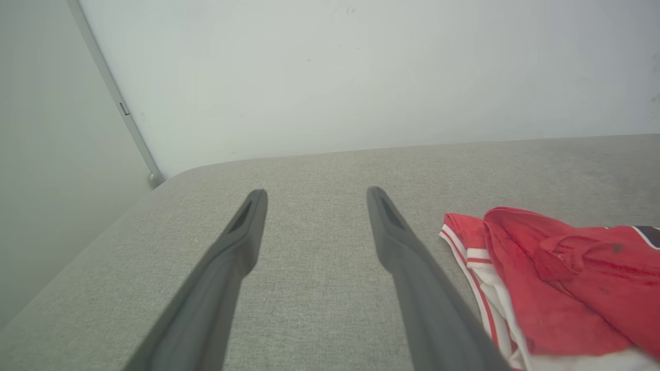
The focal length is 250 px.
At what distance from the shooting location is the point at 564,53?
1.784 feet

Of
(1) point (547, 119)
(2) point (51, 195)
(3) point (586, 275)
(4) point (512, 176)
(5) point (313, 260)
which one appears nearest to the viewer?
(3) point (586, 275)

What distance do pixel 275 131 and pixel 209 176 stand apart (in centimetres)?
28.3

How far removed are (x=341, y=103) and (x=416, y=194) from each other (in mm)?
398

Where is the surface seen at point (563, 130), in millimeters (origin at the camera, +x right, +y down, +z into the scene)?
(604, -121, 627)

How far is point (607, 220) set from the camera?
0.827 ft

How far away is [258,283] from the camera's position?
243mm

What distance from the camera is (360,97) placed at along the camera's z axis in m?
0.644

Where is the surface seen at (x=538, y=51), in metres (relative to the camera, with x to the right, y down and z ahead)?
(0.472, -0.286, 0.548)

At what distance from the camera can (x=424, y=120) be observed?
654 mm

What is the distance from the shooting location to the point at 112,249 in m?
0.325

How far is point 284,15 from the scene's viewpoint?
57.1cm

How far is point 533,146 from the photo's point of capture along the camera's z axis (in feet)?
1.406

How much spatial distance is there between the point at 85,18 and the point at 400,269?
0.952m

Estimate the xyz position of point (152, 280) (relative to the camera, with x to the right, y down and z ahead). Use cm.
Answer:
(-19.1, 11.1, 26.3)

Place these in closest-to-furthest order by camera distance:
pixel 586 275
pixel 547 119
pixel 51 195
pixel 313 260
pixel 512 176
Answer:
pixel 586 275
pixel 313 260
pixel 512 176
pixel 51 195
pixel 547 119

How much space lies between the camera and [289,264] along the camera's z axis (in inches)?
10.13

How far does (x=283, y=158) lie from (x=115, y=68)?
0.589 meters

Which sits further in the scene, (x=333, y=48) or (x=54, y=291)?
(x=333, y=48)

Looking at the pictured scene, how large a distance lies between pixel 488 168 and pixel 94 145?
89.4cm

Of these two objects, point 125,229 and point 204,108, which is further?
point 204,108

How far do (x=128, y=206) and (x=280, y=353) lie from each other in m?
0.764

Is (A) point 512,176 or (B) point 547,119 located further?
(B) point 547,119
